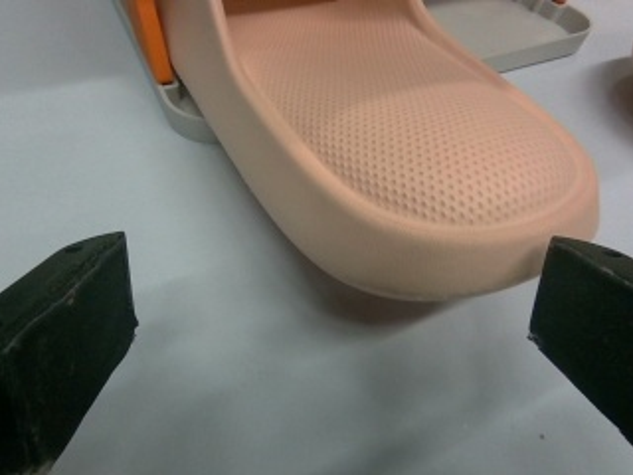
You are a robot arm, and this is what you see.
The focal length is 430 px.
[request] What distance is there between point [12, 46] and point [442, 426] in cm?
[reply] 25.0 cm
[request] At what distance from the camera does point [12, 46] appear in cm?
[reply] 20.3 cm
[request] How far off is point [327, 430] from whoever took this picture in cm?
[reply] 11.3 cm
[request] Is the gap between the camera and point [396, 295] smaller than 23 cm? Return a boolean.
[reply] true
[request] Let me know the depth of point [442, 426]. Measure in cm.
[reply] 11.7 cm
[request] What's the straight distance from point [396, 295] over to point [327, 430] in cm?
[reply] 4.1 cm
[request] From the camera, how far is point [509, 410] in cm?
[reply] 12.2 cm
